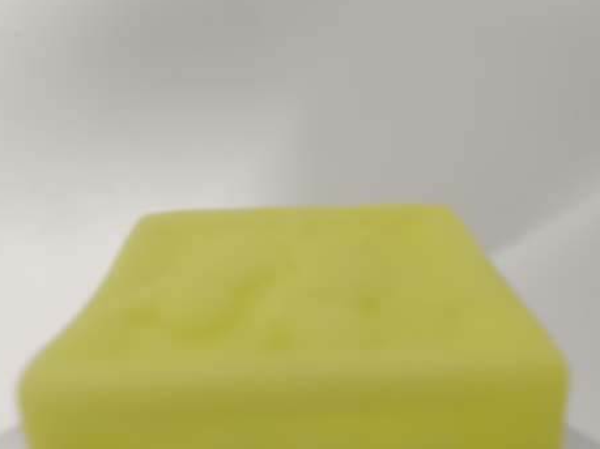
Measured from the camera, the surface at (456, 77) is 15.9 cm away.
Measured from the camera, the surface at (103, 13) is 15.6 cm away.
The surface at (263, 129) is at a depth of 16.5 cm.
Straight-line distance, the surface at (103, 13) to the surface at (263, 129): 4.6 cm.
